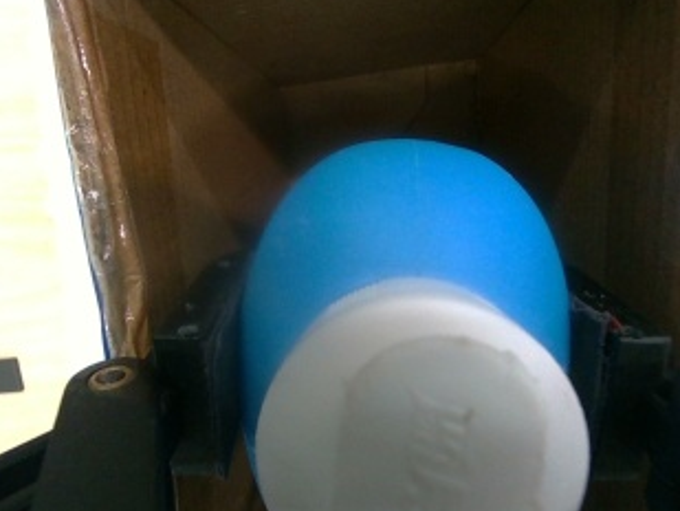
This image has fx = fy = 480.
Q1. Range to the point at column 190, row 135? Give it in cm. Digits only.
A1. 11.1

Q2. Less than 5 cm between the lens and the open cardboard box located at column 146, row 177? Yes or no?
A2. No.

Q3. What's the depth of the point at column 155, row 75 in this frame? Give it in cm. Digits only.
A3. 9.5

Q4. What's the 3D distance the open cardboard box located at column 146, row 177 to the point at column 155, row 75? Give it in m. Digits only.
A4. 0.023

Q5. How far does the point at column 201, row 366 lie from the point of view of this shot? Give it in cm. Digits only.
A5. 6.8

